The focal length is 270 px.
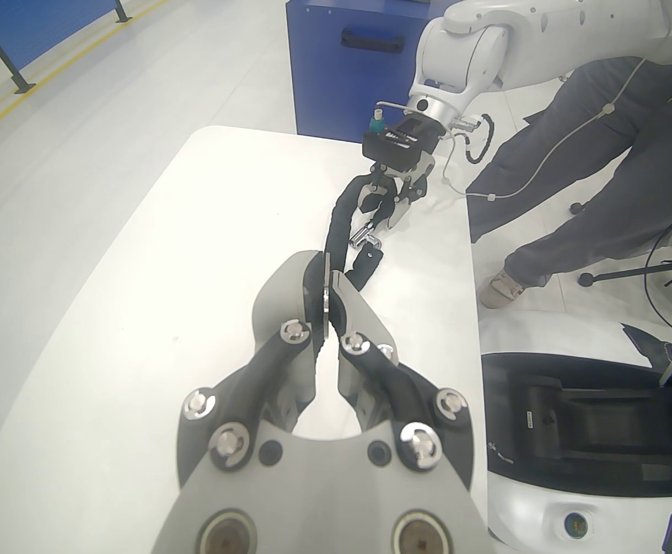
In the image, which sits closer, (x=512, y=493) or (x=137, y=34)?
(x=512, y=493)

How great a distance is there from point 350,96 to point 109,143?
167.0 centimetres

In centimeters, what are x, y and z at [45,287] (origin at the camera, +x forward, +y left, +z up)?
(104.6, 127.1, -4.7)

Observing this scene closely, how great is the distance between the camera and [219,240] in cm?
43.5

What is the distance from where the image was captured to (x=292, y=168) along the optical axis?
1.734ft

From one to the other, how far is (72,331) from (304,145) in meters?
0.521

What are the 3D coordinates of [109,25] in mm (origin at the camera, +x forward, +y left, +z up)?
(2328, 2339, 2595)

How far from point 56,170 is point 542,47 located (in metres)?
2.189

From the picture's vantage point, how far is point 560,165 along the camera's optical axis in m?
0.618

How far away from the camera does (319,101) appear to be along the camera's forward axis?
69.4 cm

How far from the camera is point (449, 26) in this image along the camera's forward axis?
0.300m

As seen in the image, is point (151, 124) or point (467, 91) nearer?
point (467, 91)

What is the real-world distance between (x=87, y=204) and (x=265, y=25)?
235.2cm

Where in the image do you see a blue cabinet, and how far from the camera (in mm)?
[345, 63], 601 mm

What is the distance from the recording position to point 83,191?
1.298 meters

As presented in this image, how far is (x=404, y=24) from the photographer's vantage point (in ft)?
1.723

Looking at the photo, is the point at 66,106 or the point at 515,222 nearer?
the point at 515,222

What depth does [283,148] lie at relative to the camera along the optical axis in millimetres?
558

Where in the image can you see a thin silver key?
[327,304]
